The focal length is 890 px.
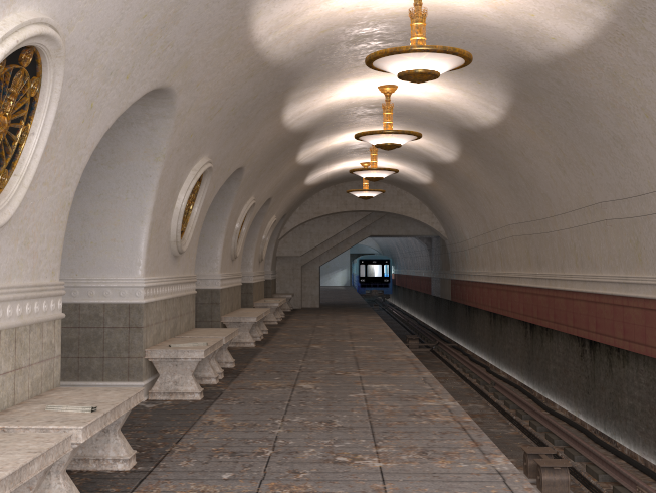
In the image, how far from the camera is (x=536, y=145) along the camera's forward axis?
1291 centimetres

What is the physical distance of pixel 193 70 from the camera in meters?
7.74

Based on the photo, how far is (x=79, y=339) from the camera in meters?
8.94

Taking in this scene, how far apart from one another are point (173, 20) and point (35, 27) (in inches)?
82.9

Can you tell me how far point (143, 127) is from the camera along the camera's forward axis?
833 centimetres

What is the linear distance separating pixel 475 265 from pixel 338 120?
8.94 m

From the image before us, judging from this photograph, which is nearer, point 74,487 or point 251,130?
point 74,487

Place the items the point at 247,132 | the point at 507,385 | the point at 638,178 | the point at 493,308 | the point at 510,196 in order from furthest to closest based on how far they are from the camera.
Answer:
the point at 493,308 → the point at 507,385 → the point at 510,196 → the point at 247,132 → the point at 638,178

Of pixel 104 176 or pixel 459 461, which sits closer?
pixel 459 461

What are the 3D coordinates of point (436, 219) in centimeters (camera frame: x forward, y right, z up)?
(2749, 334, 83)

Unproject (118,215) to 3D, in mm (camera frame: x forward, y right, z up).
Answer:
(8920, -2114, 309)

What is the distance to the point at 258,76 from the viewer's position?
32.1 feet

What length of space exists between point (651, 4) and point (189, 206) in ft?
18.7

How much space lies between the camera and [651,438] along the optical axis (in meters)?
10.8

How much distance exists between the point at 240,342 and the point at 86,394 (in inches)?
364

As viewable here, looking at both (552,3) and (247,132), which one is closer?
(552,3)

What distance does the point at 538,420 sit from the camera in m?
13.4

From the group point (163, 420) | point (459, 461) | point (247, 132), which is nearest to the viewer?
point (459, 461)

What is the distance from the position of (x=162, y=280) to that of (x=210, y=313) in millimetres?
5156

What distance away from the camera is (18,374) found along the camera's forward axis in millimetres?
5419

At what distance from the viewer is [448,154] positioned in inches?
710

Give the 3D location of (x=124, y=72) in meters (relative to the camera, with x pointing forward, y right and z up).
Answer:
(6.25, -1.45, 1.23)

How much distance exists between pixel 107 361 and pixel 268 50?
354 centimetres
